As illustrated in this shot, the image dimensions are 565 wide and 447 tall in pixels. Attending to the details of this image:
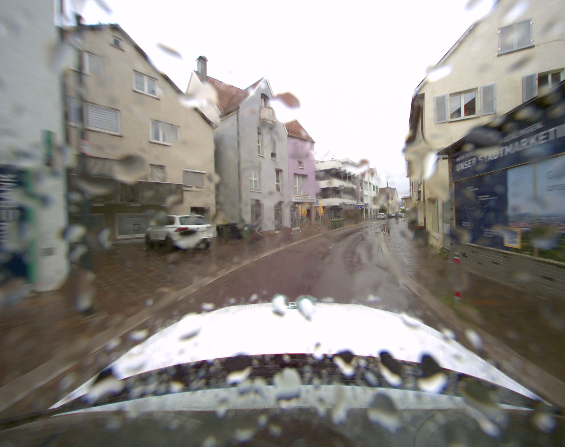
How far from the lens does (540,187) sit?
3891 mm

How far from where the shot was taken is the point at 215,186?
55.4 feet

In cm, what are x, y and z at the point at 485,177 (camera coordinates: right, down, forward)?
(502, -112, 529)

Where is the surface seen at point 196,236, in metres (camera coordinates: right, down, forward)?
(-3.69, 0.55, 9.78)

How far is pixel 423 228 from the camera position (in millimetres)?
12128

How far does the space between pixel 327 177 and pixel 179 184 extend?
35066mm

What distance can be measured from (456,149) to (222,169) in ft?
49.2

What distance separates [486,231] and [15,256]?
10.1 meters

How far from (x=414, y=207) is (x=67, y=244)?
26082 millimetres

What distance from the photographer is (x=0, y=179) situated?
4220 mm

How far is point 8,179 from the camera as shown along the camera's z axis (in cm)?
430

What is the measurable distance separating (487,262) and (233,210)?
1457 cm

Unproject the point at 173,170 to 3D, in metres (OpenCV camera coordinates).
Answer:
(-7.08, -3.43, 14.75)

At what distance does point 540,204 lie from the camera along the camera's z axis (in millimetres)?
3907

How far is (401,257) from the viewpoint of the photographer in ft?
26.2

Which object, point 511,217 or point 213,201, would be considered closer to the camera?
point 511,217

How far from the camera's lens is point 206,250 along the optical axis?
398 inches

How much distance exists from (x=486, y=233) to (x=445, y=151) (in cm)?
289

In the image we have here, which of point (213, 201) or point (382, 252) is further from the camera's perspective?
point (213, 201)

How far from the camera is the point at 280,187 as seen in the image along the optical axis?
20767 millimetres

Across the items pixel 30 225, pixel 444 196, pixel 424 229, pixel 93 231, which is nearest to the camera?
pixel 93 231

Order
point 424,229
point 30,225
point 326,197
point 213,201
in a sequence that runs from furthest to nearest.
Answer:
point 326,197 > point 213,201 > point 424,229 > point 30,225

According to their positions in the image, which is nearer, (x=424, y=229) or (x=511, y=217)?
(x=511, y=217)
